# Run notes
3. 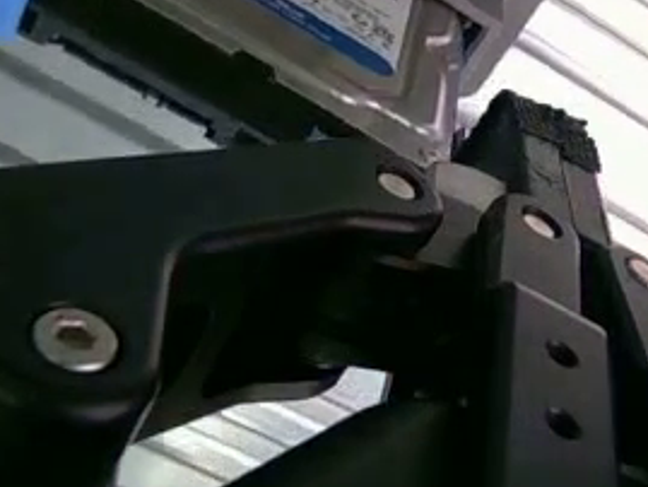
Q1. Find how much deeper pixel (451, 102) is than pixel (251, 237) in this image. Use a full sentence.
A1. How much farther pixel (451, 102) is than pixel (251, 237) from the camera: 16.8 centimeters.

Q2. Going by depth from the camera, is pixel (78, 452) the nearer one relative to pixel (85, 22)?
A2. yes

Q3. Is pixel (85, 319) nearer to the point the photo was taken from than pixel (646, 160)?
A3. yes

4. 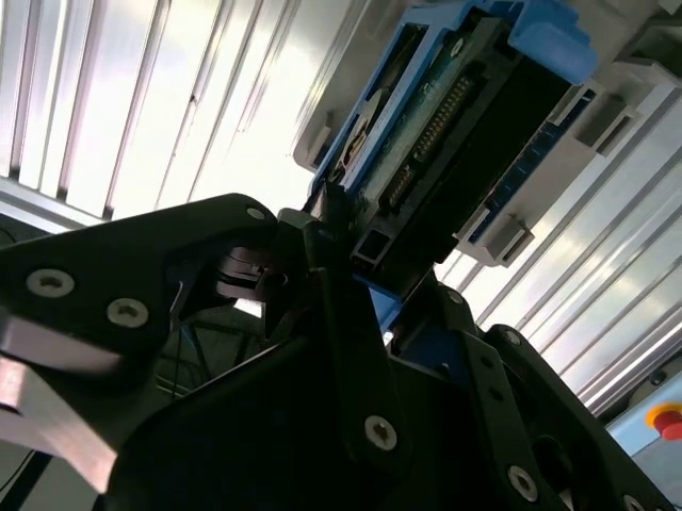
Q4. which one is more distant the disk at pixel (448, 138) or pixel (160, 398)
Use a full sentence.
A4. Comparing pixel (160, 398) and the disk at pixel (448, 138), the more distant object is the disk at pixel (448, 138).

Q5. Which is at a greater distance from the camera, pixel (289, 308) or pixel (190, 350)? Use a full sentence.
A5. Between pixel (289, 308) and pixel (190, 350), the greater distance from the camera belongs to pixel (190, 350).

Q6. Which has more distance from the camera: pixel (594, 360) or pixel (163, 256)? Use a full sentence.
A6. In this photo, of pixel (163, 256) and pixel (594, 360), the more distant one is pixel (594, 360).

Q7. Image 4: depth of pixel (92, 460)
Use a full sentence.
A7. The depth at pixel (92, 460) is 6.1 centimeters.

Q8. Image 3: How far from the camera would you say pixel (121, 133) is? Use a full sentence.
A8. Relative to the camera, pixel (121, 133) sits at a depth of 41.1 centimeters.

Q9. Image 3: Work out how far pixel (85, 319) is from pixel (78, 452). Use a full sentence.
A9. Pixel (85, 319) and pixel (78, 452) sit about 1.0 centimeters from each other.

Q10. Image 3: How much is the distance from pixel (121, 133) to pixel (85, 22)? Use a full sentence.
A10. The distance separating pixel (121, 133) and pixel (85, 22) is roughly 19.8 centimeters.

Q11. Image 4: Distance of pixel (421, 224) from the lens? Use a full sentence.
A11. Along the camera's viewing axis, pixel (421, 224) is 11.0 centimeters out.

